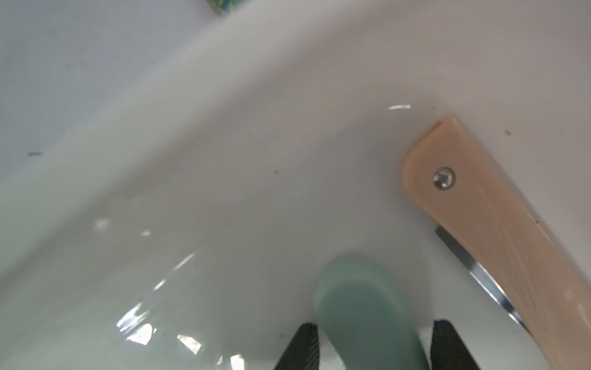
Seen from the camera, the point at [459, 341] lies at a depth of 8.2 cm.
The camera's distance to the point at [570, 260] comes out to 9.0 cm.
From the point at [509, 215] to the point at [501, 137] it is 2.0 cm.
